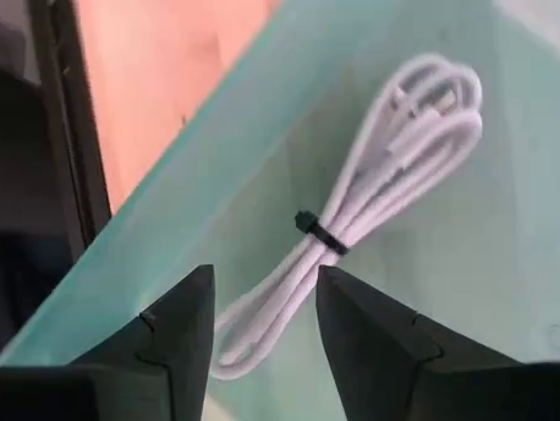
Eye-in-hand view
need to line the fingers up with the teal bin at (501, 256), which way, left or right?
right
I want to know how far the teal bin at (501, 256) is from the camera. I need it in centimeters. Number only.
13.0
